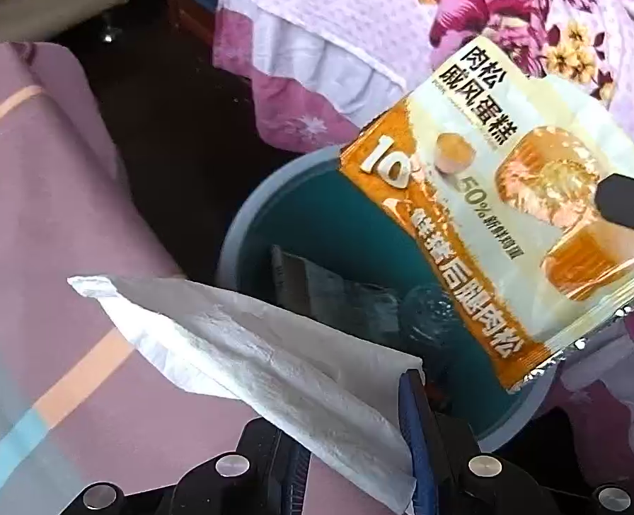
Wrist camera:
The depth of the teal bin at (253, 235) is 28.5 cm.
Between the spot at pixel (16, 286) and the crumpled white tissue at (253, 349), the more distant from the lens is the spot at pixel (16, 286).
The spot at pixel (506, 26) has a depth from the camera of 28.8 cm.
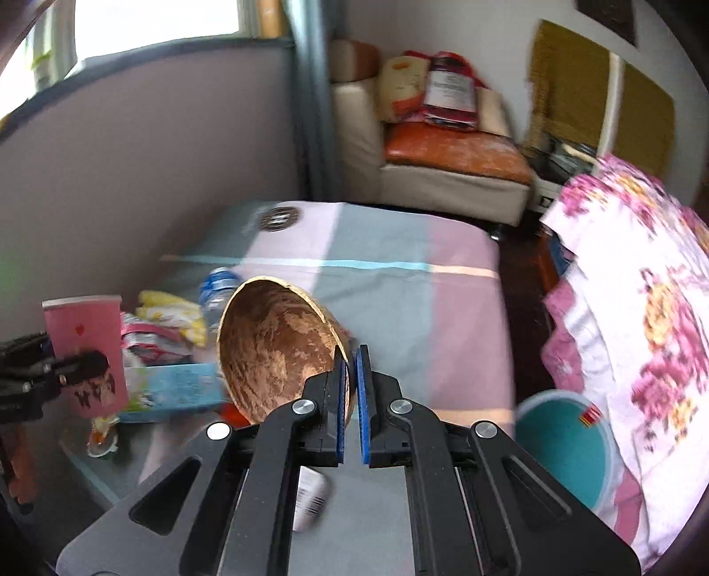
The depth of the yellow wrapper at (173, 310) is 30.5 cm.
Between the blue carton at (177, 390) and the sofa at (443, 169), the more distant from the lens is the sofa.
The brown half coconut shell at (275, 350) has a depth from the camera of 16.9 cm.
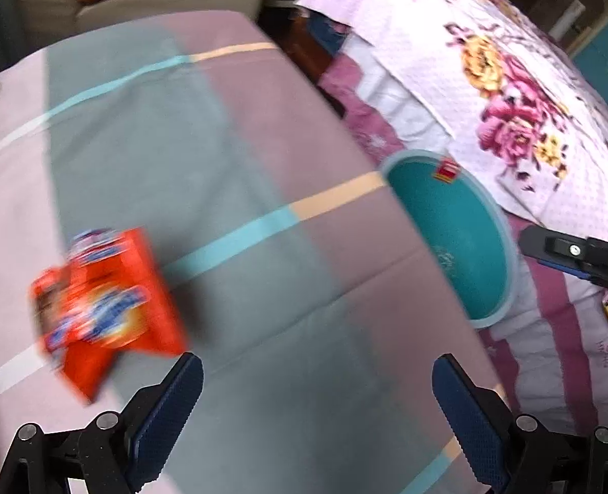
The depth of the floral quilt at (502, 75) is 36.1 cm.
Between the spot at pixel (151, 150) and the orange snack wrapper at (107, 308), the more distant from the lens is the spot at pixel (151, 150).
The striped tablecloth at (233, 157) has a depth from the camera of 22.3 cm.
